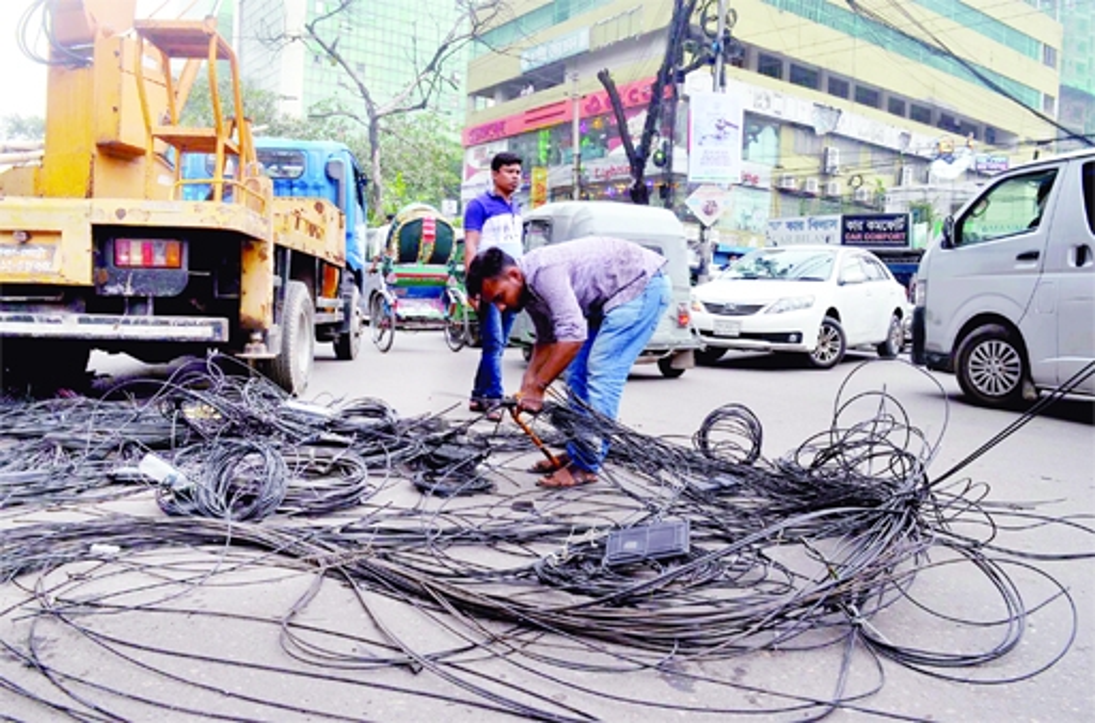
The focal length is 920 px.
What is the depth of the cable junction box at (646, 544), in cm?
281.4
